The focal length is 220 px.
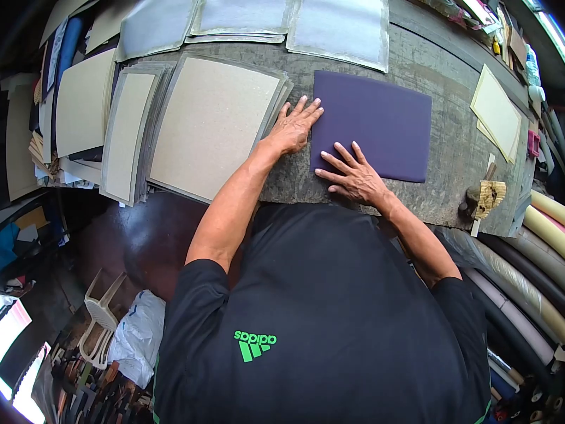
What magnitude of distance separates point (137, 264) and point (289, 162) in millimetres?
1675

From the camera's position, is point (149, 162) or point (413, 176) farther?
point (413, 176)

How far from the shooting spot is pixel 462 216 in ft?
1.744

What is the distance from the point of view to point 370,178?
18.25 inches

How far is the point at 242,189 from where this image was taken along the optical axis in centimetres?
35.1

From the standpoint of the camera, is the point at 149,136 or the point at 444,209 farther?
the point at 444,209

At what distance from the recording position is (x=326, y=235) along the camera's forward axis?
11.69 inches

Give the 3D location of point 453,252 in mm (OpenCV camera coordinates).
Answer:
(1238, 278, 1189)

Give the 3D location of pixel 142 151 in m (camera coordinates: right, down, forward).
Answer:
(-0.336, -0.148, 0.428)

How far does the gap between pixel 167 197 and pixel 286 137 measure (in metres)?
1.309

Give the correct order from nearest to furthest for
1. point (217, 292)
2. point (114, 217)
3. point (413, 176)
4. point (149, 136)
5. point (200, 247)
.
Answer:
point (217, 292)
point (200, 247)
point (149, 136)
point (413, 176)
point (114, 217)

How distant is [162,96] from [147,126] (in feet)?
0.268

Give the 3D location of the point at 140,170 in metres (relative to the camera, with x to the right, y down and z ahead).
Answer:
(-0.349, -0.107, 0.443)

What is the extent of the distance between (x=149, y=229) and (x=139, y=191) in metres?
1.180

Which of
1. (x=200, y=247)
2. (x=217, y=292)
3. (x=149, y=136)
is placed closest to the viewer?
(x=217, y=292)

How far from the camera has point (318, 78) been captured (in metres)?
0.438

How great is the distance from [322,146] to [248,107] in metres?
0.191

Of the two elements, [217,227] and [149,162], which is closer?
[217,227]

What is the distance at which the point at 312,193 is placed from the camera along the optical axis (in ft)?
1.745

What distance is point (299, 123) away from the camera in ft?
1.339

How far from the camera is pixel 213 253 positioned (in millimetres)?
311

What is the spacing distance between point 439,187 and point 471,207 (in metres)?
0.164

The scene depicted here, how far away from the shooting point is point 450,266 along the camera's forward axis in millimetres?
291
